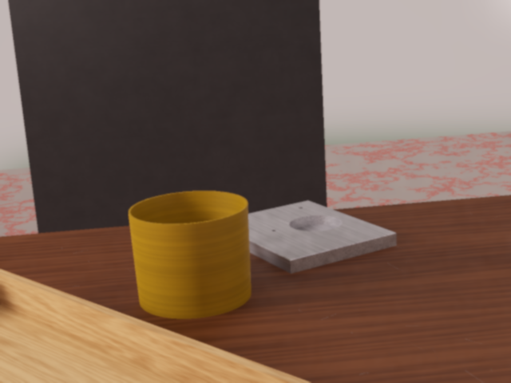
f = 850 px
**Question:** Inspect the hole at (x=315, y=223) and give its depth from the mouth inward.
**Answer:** 0.9cm.

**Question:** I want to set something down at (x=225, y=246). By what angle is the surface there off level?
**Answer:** 89 deg.

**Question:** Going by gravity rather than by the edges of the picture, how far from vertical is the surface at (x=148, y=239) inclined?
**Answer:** 1 deg.

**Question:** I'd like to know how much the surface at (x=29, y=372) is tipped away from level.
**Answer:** 0 deg.

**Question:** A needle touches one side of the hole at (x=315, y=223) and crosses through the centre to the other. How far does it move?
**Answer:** 4.6cm.

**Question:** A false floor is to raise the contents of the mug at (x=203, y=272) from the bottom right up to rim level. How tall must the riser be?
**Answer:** 6.3cm.

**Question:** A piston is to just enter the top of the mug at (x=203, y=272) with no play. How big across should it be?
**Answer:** 8.1cm.

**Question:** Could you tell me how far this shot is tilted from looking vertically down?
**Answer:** 75 deg.

